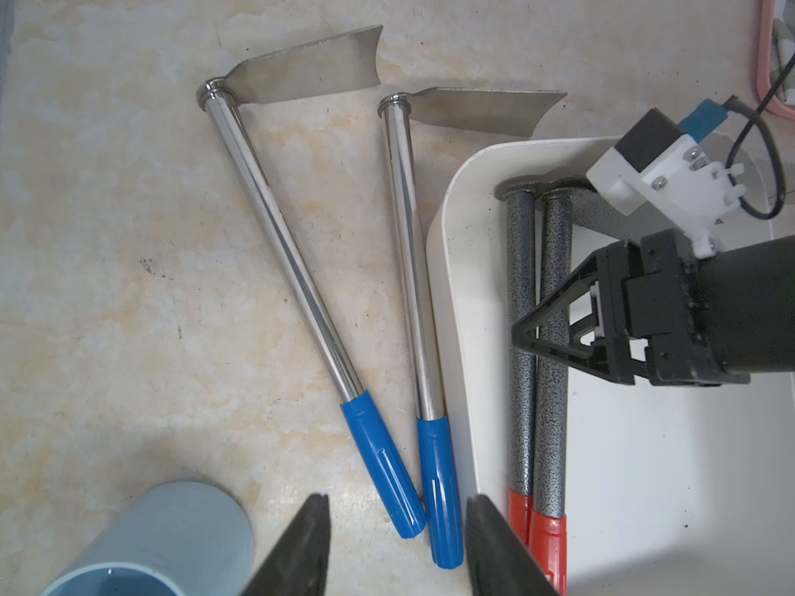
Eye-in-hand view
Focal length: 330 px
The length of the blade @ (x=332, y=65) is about 11.0 centimetres.
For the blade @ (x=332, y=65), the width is 4.0 centimetres.
